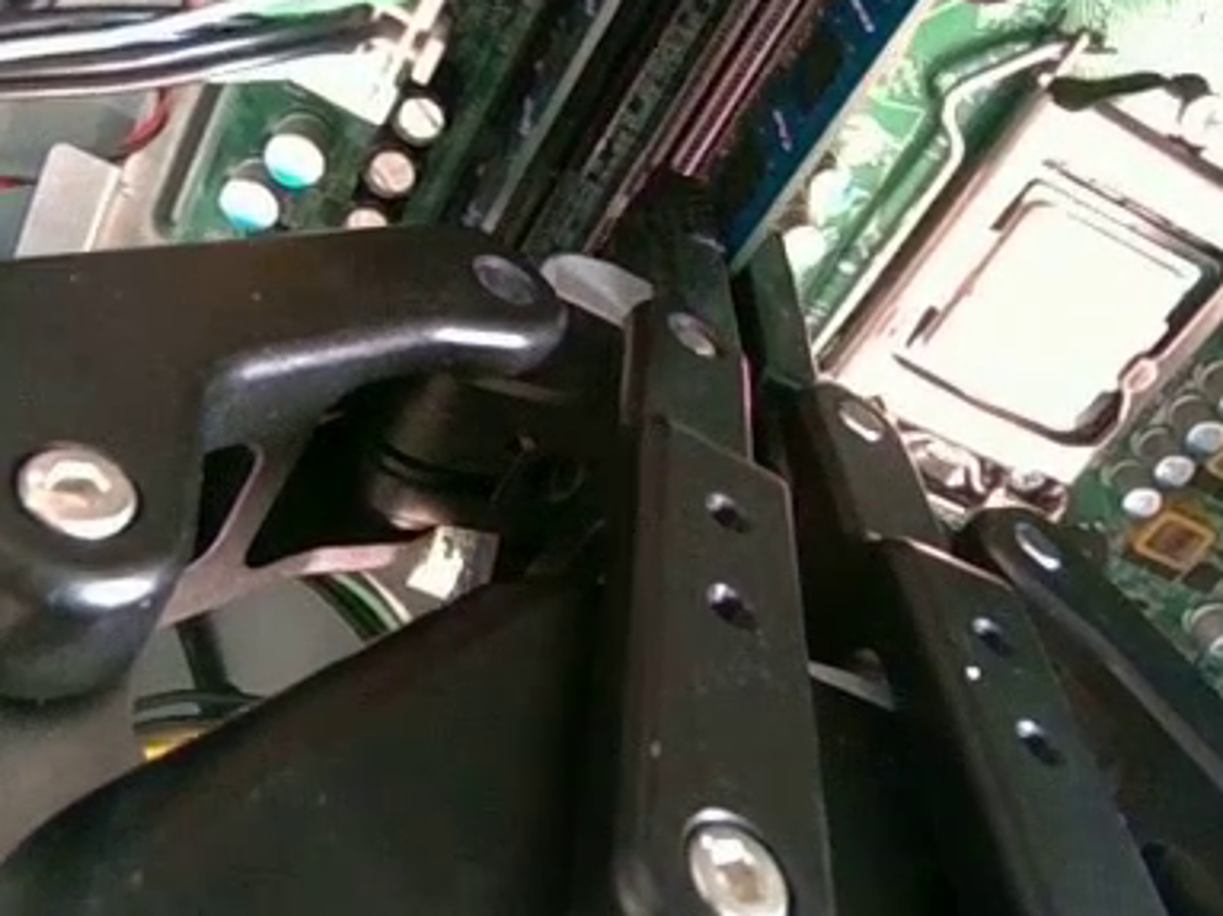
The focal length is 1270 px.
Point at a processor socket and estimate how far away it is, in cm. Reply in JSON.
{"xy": [1036, 307], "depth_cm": 18.4}
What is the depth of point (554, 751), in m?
0.078
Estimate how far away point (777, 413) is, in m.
0.132
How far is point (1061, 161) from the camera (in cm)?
17.3
